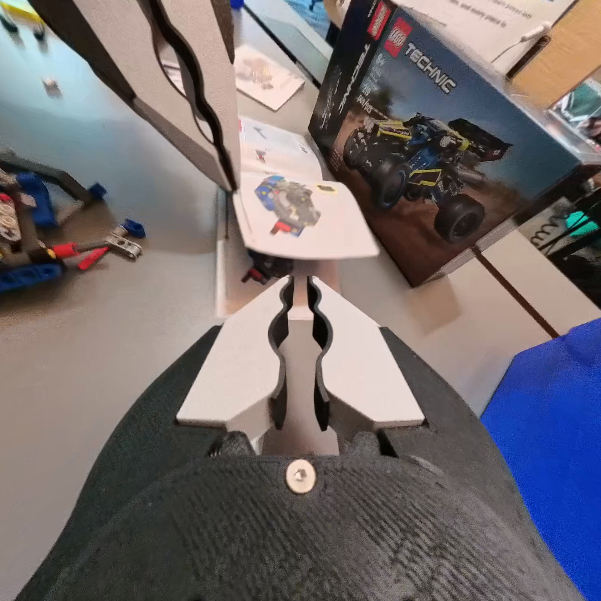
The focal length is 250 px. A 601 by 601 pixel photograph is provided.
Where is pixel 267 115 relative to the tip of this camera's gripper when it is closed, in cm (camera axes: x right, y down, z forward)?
(-4.3, -22.7, 17.6)

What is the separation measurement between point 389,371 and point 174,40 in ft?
0.628

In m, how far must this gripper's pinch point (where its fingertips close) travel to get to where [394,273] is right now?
0.151

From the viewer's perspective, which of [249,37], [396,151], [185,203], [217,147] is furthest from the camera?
[249,37]

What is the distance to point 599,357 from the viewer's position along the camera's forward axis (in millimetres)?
167

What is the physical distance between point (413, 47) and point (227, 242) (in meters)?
0.217

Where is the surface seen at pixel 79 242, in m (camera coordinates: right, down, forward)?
(-0.147, -0.039, 0.168)

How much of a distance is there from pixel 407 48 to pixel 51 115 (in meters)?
0.297

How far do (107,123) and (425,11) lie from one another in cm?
35.3

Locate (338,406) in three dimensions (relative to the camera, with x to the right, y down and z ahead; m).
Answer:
(0.010, 0.029, 0.068)

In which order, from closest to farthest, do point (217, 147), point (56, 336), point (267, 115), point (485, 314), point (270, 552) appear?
point (270, 552) < point (56, 336) < point (217, 147) < point (485, 314) < point (267, 115)

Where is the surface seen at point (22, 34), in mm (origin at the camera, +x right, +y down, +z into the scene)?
(-265, -253, 240)

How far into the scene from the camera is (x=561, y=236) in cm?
185.5

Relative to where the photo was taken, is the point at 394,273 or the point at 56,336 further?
the point at 394,273

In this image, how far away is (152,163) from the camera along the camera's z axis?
0.726 feet

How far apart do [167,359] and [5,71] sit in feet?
0.953

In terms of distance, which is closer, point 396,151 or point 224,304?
point 224,304

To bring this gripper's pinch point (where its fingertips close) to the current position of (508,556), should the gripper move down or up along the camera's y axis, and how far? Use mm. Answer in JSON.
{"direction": "down", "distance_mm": 55}

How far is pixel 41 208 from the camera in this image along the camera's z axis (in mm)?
150

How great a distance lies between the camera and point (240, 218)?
16.5 centimetres

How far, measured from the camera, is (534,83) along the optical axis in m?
0.242

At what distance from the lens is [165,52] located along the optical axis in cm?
30.8

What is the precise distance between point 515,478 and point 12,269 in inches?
10.82

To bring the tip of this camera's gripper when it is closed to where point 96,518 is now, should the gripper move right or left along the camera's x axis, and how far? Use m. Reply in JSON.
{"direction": "left", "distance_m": 0.038}

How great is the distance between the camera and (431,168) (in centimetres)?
21.4

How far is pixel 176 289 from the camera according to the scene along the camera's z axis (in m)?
0.175

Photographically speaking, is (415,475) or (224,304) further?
(224,304)
